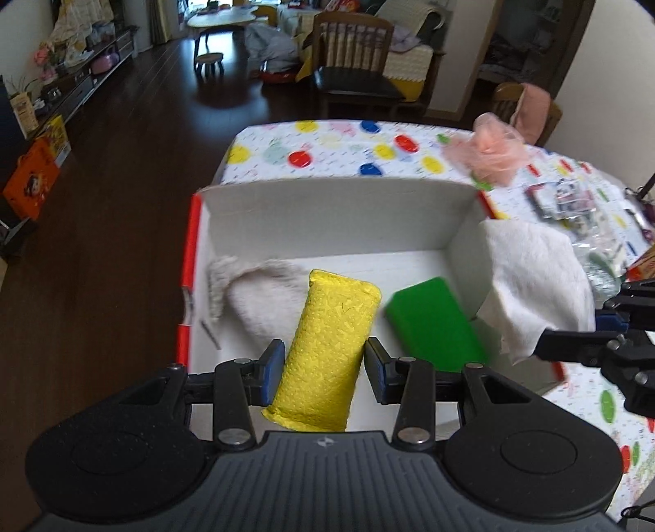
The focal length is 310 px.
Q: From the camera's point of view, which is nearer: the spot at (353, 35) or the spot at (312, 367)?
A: the spot at (312, 367)
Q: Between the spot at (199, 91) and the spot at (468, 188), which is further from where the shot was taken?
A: the spot at (199, 91)
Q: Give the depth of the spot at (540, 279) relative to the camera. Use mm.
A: about 148 mm
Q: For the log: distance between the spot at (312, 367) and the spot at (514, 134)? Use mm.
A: about 523 mm
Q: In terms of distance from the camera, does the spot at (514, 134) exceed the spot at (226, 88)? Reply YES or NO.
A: NO
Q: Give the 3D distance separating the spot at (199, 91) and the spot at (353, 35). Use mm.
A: about 1338 mm
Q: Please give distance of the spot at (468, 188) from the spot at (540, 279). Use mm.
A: about 160 mm
